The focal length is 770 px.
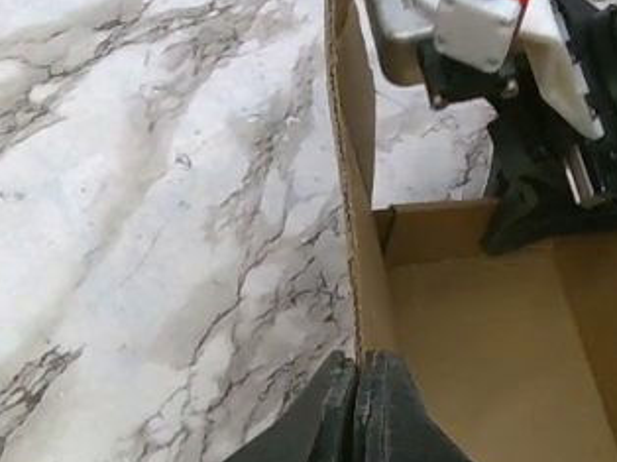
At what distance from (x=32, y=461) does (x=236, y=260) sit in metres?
0.117

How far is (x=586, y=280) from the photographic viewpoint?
1.088 feet

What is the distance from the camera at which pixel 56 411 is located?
319 mm

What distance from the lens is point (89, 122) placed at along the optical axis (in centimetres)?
38.8

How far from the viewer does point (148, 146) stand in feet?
1.258

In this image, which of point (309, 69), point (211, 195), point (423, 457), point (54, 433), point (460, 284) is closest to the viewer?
point (423, 457)

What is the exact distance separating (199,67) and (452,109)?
0.435 feet

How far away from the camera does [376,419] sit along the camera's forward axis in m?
0.104

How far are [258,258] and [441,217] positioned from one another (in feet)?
0.289

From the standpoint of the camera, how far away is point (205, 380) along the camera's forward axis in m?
0.328

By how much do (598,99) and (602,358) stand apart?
0.135 m

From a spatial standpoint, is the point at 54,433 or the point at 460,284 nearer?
the point at 54,433

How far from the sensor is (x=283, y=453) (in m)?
0.093

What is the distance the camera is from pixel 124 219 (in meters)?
0.363

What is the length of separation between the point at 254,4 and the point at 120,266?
168 millimetres

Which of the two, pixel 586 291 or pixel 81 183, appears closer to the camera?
pixel 586 291

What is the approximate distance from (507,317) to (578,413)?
0.053 meters

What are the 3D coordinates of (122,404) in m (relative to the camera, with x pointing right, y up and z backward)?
(-0.075, -0.071, -0.322)

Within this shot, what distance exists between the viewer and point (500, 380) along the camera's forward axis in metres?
0.329

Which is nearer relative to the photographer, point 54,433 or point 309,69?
point 54,433

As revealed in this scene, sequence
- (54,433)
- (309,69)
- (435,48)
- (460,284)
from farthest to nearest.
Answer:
(309,69) → (460,284) → (54,433) → (435,48)

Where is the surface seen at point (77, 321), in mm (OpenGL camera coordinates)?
(-97, -39, -339)

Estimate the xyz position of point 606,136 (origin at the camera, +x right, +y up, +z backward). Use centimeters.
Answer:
(9.3, 3.0, -23.4)
